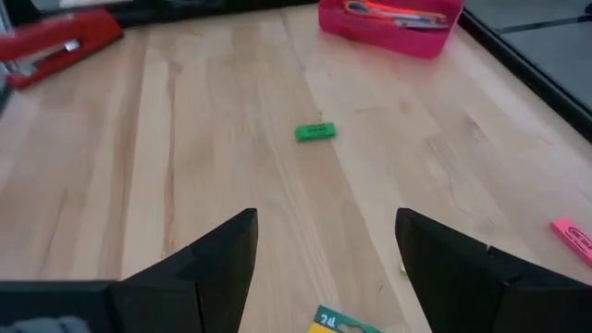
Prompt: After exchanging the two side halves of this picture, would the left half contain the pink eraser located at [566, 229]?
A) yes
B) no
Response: A

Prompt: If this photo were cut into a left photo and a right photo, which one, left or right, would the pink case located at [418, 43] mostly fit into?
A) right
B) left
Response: A

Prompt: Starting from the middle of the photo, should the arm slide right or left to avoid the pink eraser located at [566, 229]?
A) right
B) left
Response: B

